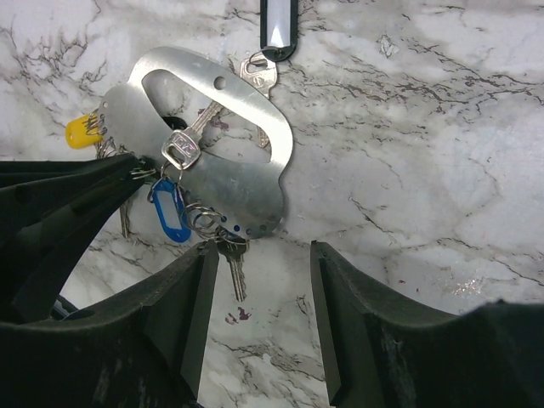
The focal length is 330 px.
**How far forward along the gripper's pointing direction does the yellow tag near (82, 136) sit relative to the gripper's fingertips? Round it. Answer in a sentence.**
To be level with the yellow tag near (82, 136), the gripper must still advance 13 centimeters.

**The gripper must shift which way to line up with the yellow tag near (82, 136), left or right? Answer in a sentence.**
Horizontally, the yellow tag near (82, 136) is offset from the gripper to the left.

